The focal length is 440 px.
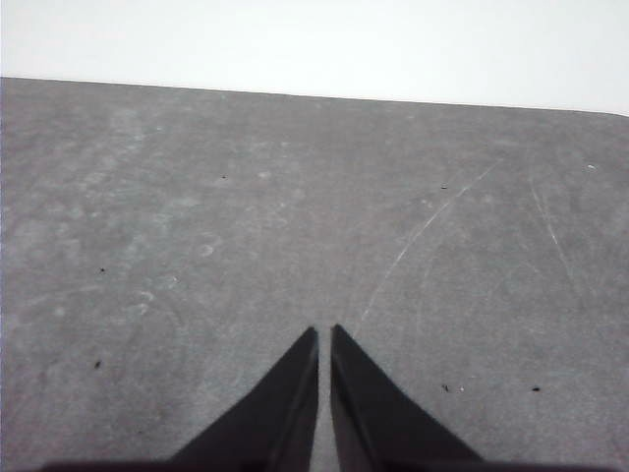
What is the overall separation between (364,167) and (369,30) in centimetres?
25.7

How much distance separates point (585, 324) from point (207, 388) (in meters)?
0.249

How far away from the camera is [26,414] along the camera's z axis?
0.220 metres

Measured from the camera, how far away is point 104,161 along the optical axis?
45.6 cm

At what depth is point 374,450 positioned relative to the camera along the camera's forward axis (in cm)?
6.9

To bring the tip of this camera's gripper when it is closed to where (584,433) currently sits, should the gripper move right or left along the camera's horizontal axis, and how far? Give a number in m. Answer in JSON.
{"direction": "right", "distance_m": 0.137}

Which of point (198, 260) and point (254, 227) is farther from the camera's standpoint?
point (254, 227)

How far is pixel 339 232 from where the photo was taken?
0.375 m

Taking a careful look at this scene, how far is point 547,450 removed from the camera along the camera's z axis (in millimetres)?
224

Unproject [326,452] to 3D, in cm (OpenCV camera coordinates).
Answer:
(0.2, 10.6, 21.6)

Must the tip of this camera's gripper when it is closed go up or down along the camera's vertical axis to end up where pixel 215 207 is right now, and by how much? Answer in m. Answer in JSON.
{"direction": "up", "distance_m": 0.054}

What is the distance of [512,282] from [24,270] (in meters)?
0.351

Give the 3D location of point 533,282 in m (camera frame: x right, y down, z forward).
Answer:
(0.159, 0.036, 0.337)

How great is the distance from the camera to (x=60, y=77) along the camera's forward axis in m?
0.666

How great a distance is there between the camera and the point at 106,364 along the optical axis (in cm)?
24.9

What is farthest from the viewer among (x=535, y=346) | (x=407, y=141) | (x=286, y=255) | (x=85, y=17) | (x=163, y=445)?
(x=85, y=17)

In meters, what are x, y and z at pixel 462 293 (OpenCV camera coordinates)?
(0.101, 0.042, 0.320)

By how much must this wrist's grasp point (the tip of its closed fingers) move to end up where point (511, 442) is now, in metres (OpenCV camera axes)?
(0.095, 0.076, 0.104)

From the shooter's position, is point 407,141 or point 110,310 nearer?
point 110,310

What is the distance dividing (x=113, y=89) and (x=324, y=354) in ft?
1.838

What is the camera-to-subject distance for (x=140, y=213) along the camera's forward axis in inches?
14.97

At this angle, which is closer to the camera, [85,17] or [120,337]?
[120,337]

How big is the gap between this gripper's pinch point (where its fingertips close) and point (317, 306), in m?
0.178

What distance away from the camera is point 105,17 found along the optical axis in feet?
2.021

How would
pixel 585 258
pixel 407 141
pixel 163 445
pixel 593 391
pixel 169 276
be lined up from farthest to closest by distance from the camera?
pixel 407 141 → pixel 585 258 → pixel 169 276 → pixel 593 391 → pixel 163 445

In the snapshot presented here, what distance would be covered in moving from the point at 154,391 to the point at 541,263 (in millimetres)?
298

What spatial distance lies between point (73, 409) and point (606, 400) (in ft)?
0.947
